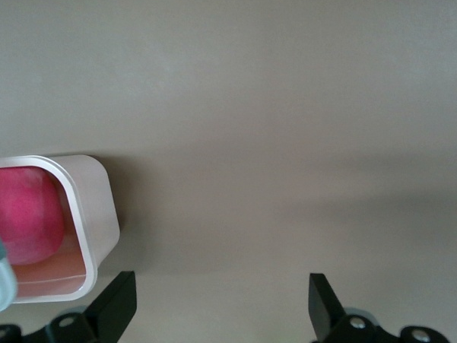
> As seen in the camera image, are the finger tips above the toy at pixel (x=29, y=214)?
no
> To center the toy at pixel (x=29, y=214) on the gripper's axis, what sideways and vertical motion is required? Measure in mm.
316 to the left and 35 down
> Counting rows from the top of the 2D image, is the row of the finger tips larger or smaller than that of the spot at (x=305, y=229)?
larger
